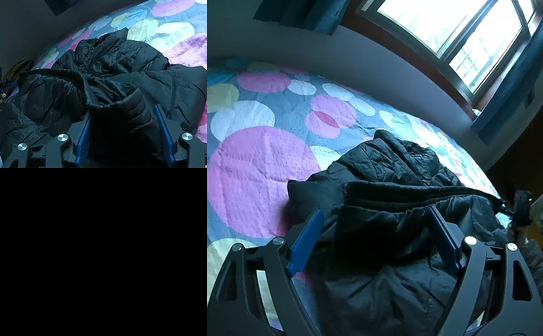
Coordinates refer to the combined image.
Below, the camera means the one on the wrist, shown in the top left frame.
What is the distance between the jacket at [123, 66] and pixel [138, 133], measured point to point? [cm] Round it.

Around 17 centimeters

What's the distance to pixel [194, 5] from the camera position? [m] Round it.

Around 0.27 meters

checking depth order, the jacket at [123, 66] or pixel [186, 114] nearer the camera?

Pixel [186, 114]

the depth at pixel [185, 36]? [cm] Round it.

Around 23 centimeters

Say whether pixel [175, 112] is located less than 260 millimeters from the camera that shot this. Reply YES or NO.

YES

